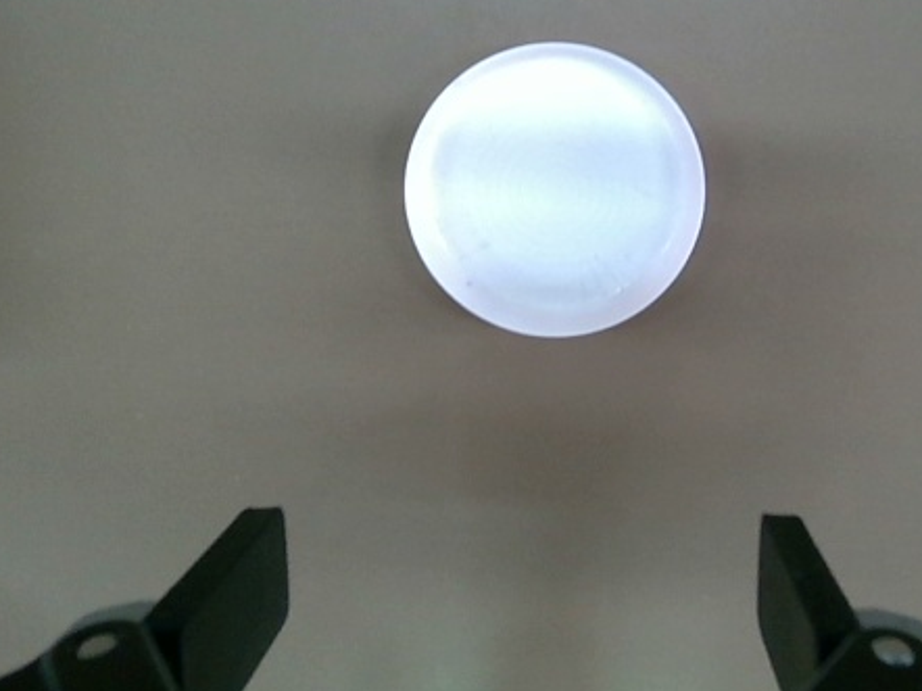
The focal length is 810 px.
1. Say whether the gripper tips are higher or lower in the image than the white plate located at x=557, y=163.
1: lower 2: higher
1
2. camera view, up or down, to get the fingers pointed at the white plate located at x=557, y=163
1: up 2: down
1
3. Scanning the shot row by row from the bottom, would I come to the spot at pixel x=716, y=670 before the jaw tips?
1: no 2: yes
2
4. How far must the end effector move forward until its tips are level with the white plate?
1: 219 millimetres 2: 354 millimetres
2
